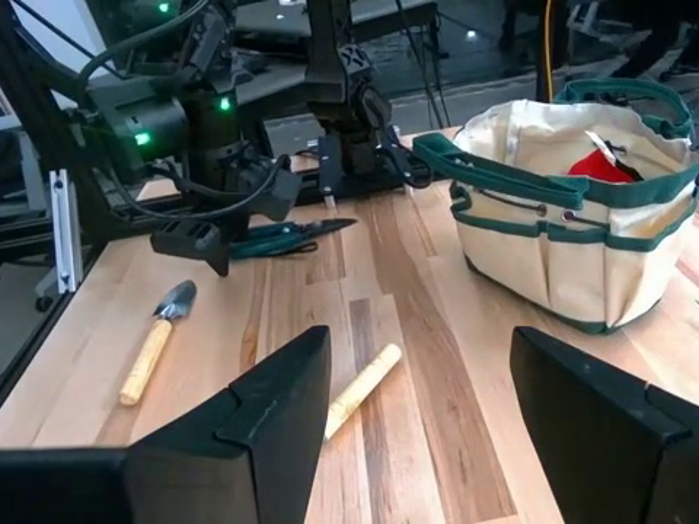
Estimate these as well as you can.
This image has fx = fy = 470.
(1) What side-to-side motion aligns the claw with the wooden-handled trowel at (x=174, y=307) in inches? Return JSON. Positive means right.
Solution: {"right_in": -9.0}
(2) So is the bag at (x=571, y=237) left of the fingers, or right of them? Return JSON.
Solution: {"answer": "right"}
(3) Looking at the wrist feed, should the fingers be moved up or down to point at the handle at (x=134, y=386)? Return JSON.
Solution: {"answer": "down"}
